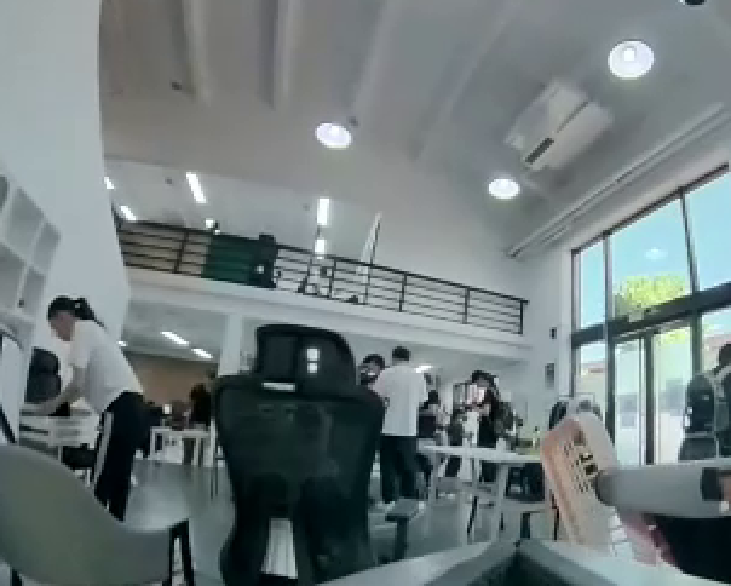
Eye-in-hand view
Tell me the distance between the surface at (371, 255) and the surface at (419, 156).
around 2.0 metres
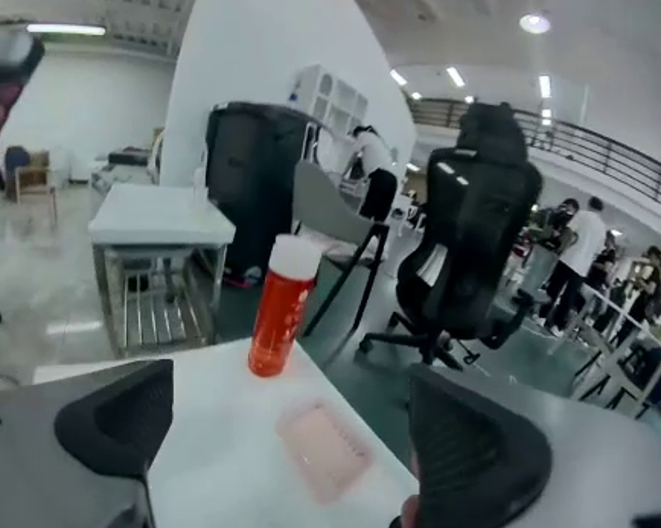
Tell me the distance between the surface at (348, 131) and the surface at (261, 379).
around 3.0 metres
